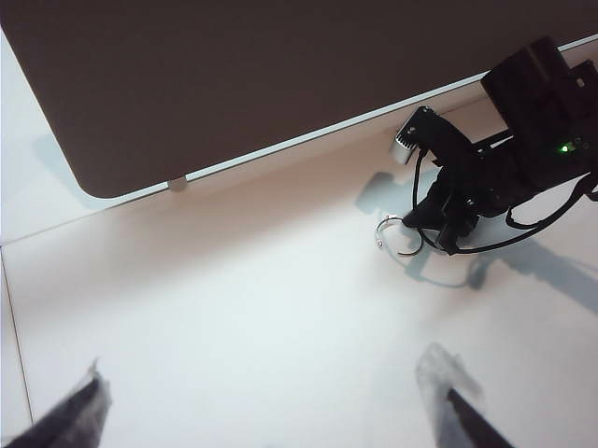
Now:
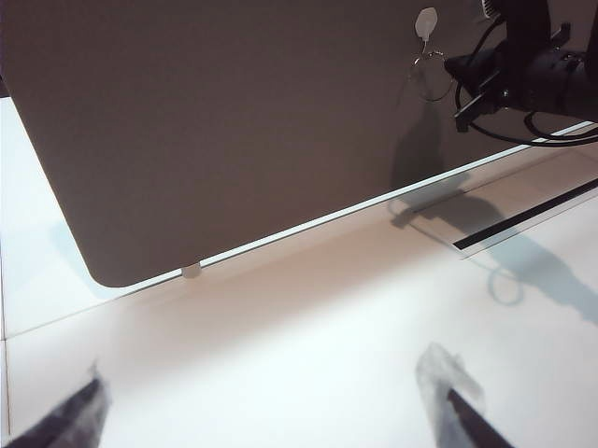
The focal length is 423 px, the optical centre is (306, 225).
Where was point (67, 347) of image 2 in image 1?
[62, 253]
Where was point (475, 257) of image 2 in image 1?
hidden
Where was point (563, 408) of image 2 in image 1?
[515, 307]
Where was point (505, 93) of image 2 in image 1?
moved
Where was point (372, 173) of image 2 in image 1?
[355, 91]
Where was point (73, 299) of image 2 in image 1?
[63, 209]
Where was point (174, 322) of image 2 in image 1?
[162, 231]
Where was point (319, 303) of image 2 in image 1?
[300, 216]
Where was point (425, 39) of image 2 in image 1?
out of view
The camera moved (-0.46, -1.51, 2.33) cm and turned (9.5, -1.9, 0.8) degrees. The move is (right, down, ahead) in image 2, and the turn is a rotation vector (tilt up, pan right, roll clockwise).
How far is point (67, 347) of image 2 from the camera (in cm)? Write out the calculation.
In image 1: (62, 253)
Lens distortion: small
Corrected for the turn = (62, 253) rotated by (-9.5, 1.9, -0.8) degrees = (75, 327)
Disparity in y = 327 - 347 = -20 px
Pixels from centre = 327 - 225 = 102 px
Depth = (focal length · move down - pixels from centre · move ahead) / disparity = (423 · (-1.51) - 102 · 2.33) / (-20) = (-638.73 - 237.66) / (-20) = -876.39 / (-20) = 43.8 cm
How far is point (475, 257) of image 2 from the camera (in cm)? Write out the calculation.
In image 1: hidden, so can't triangulate
Depth by eye ≈ 54.5 cm
